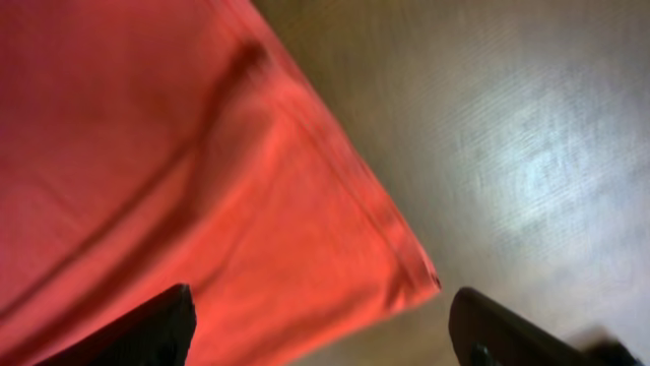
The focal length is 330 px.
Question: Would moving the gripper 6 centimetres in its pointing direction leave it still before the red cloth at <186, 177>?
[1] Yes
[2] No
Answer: [1]

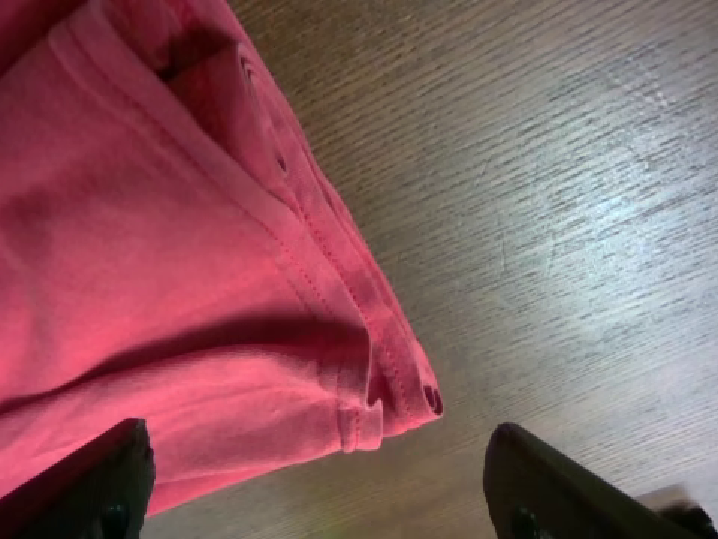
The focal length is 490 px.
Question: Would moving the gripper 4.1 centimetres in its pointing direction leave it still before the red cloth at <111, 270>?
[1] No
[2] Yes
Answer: [2]

